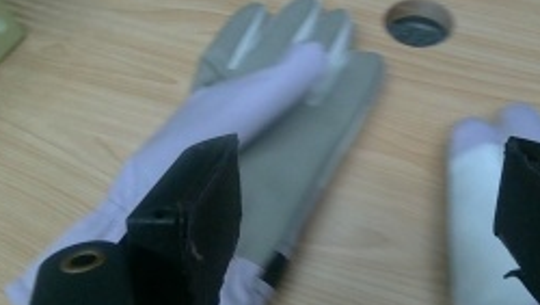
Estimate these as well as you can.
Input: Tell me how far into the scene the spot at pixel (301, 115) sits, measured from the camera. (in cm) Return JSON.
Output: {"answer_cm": 26.7}
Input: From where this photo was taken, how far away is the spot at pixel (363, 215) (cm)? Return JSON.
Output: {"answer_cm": 25.5}
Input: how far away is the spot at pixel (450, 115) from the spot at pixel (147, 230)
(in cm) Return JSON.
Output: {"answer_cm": 25.0}
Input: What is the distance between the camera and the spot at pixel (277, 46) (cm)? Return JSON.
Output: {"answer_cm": 29.7}
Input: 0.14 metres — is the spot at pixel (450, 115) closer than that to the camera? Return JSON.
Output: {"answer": false}
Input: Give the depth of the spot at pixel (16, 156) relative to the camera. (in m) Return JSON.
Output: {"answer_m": 0.312}
